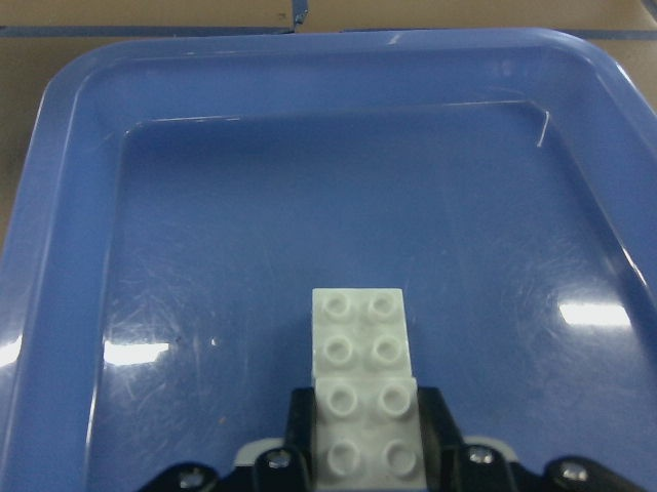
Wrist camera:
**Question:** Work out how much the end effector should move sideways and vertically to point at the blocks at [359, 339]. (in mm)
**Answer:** left by 2 millimeters and up by 28 millimeters

